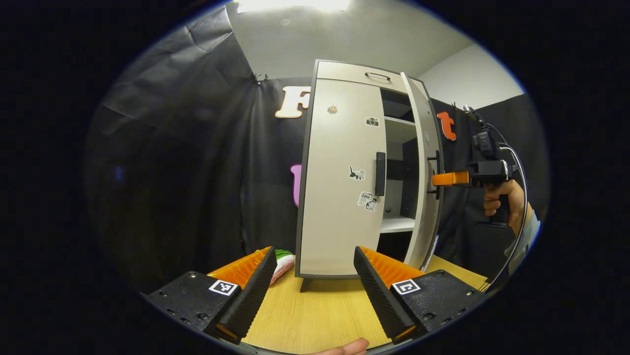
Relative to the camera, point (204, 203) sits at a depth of 20.8 inches.
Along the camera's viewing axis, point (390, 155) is 29.8 inches out.
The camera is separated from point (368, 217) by 17.8 inches.
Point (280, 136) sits 34.6 inches from the camera.
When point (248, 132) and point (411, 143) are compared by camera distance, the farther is point (248, 132).
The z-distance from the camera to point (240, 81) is 25.1 inches.
